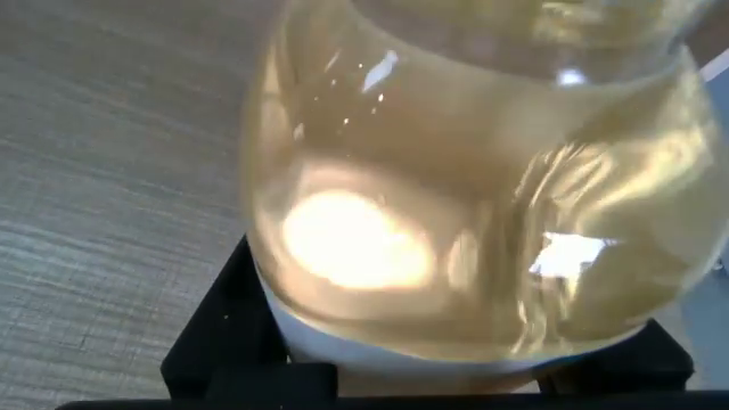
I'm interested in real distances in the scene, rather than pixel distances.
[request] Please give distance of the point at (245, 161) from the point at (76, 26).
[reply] about 115 millimeters
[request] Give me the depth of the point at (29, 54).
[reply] about 176 millimeters
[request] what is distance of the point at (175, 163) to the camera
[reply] about 174 millimeters
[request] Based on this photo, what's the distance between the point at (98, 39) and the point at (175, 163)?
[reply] about 86 millimeters
